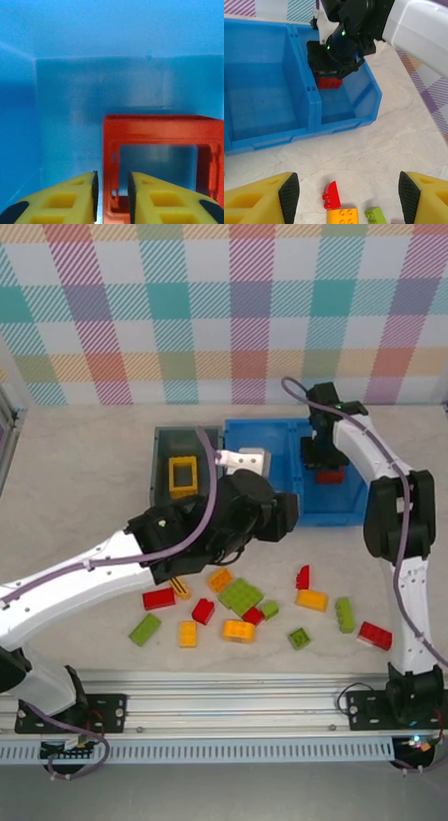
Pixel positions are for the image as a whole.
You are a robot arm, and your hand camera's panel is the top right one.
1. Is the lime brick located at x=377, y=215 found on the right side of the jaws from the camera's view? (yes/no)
Yes
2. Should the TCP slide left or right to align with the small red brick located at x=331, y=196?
Left
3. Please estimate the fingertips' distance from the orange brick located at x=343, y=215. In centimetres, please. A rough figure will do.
29 centimetres
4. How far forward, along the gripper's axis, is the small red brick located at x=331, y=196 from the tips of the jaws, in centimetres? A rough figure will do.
17 centimetres
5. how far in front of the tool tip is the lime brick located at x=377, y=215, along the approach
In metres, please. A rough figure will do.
0.16 metres
